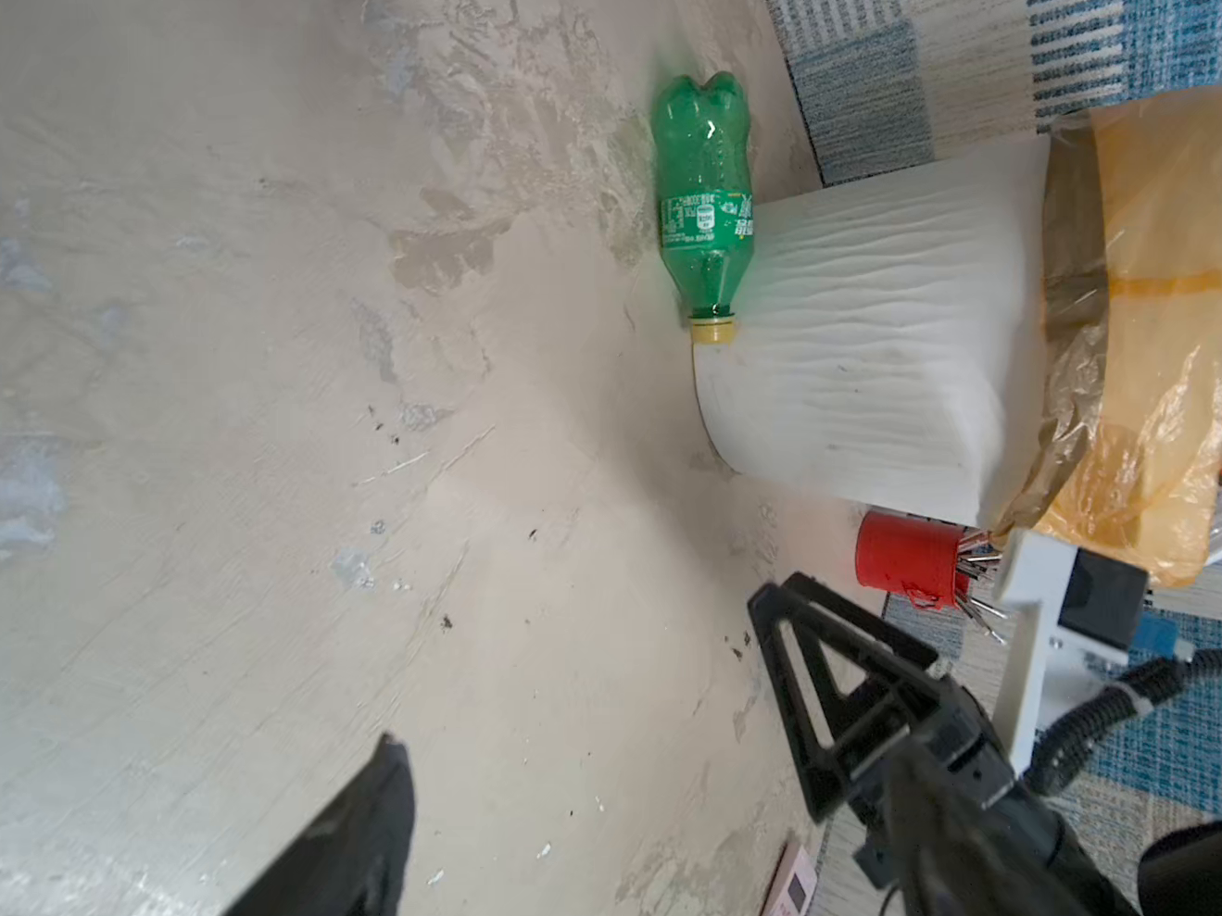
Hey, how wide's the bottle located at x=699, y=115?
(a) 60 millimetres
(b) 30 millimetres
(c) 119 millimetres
a

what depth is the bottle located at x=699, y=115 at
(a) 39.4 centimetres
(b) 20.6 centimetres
a

